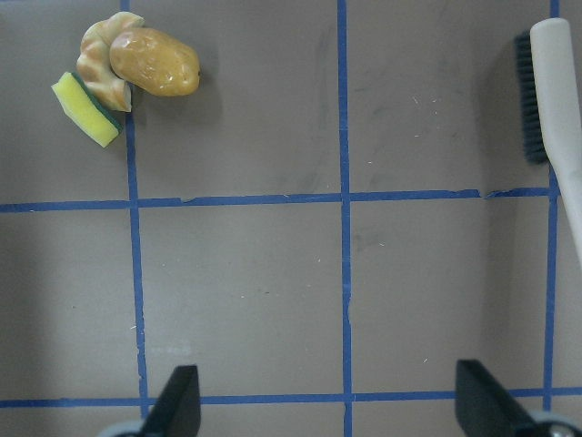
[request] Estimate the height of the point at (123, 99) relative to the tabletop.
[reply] Approximately 0.025 m
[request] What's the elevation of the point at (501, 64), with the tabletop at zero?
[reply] Approximately 0.000 m
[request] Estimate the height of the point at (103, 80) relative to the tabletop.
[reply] Approximately 0.028 m
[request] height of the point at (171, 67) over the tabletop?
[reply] Approximately 0.045 m
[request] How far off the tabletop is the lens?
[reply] Approximately 0.484 m
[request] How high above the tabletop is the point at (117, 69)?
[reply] Approximately 0.038 m
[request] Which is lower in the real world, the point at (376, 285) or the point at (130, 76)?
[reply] The point at (376, 285)
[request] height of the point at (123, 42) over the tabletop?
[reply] Approximately 0.045 m
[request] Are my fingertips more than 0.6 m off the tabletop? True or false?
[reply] False
